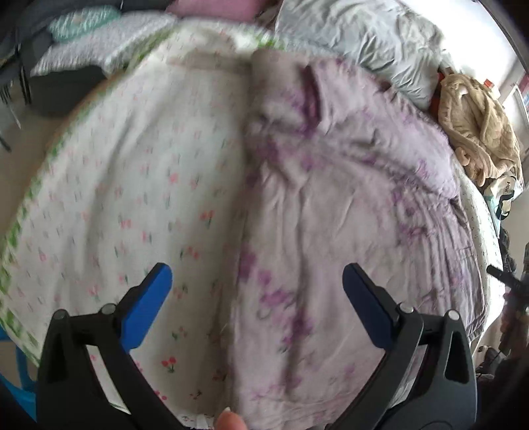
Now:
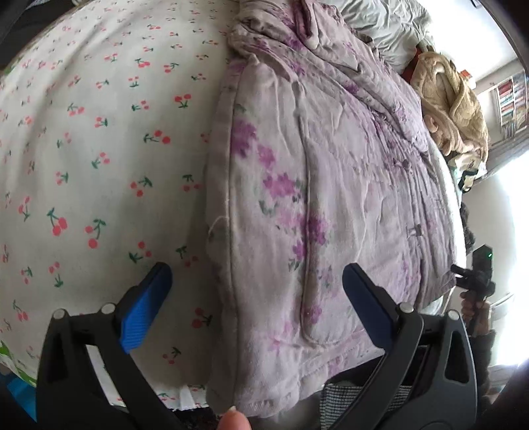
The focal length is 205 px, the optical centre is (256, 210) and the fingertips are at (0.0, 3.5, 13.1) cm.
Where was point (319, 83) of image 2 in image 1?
[329, 176]
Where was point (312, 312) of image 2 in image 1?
[293, 381]
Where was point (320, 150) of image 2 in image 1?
[317, 259]
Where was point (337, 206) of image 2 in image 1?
[328, 304]
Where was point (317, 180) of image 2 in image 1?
[310, 286]
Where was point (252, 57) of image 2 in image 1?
[261, 169]
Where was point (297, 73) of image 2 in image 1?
[307, 171]
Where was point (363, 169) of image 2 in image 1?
[367, 259]
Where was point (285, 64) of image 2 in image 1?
[295, 166]
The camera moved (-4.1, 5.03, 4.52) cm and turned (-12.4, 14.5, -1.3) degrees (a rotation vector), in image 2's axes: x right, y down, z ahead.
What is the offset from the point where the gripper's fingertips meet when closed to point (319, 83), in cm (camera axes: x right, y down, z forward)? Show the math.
Same point in image 1: (329, 176)
Lens distortion: too large to triangulate
Depth by eye: about 18.6 cm
Right of the camera: about 6.9 cm
Down from the camera: about -13.9 cm
Offset = (right, down, depth) - fingertips = (6.9, -13.9, 18.6) - (0.0, 3.5, 13.1) = (6.9, -17.4, 5.5) cm
Is that point where the fingertips would close? no
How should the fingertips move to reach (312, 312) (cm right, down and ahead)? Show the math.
Same point in image 1: (293, 381)
Lens distortion: too large to triangulate
Depth by eye: about 10.9 cm
Right of the camera: about 3.3 cm
Down from the camera: about 6.2 cm
Offset = (right, down, depth) - fingertips = (3.3, 6.2, 10.9) - (0.0, 3.5, 13.1) = (3.3, 2.7, -2.2) cm
Is that point where the fingertips would close? no
